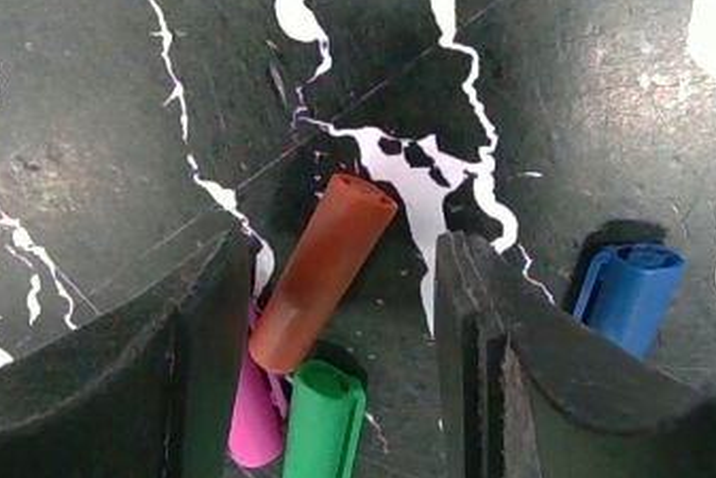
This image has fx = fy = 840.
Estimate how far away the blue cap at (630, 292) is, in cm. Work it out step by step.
Real size ~ 1.4 cm
Edge pixels: (588, 275), (666, 308)
Size in the image = sqrt((666 - 588)**2 + (308 - 275)**2) = 85 px
Depth = focal length * real size / size in the image = 840 * 1.4 / 85 = 13.8 cm
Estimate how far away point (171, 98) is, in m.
0.151
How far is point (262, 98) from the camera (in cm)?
14.9
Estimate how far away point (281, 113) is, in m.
0.150
